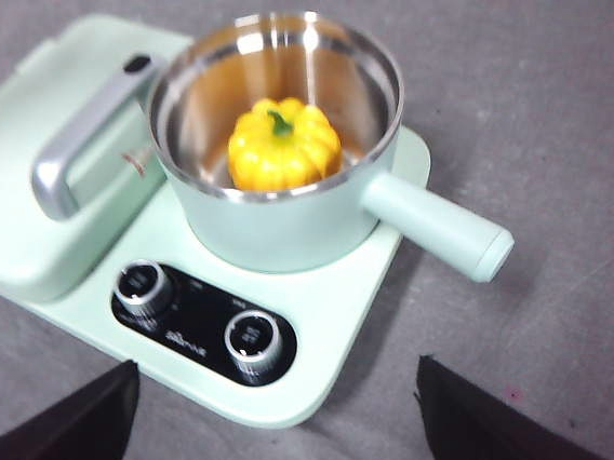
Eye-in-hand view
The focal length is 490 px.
If we drive the gripper forward 360 mm, do the fingertips stop short of the point where they'd be even with the open steamer?
no

Would reaching the yellow pumpkin require the gripper fingertips to move farther than 100 mm in a straight line?
yes

